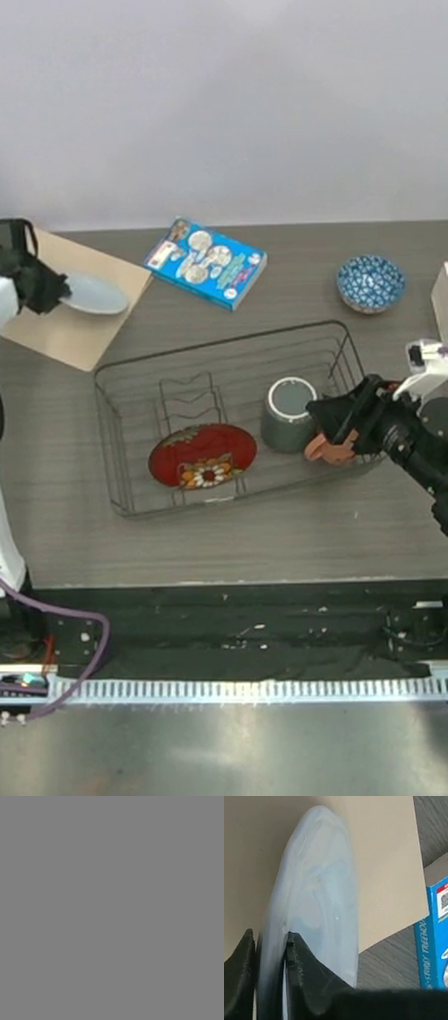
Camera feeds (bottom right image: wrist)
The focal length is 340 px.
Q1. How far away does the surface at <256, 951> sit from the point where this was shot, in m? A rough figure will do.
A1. Depth: 0.12 metres.

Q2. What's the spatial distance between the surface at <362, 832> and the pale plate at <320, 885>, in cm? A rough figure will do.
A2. Estimated: 5 centimetres.

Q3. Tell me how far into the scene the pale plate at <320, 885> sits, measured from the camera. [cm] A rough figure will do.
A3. Somewhere near 19 centimetres.

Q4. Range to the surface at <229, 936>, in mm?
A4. It's roughly 182 millimetres from the lens.

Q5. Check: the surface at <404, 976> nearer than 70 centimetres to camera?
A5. Yep

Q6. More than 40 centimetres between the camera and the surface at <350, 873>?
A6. Nope

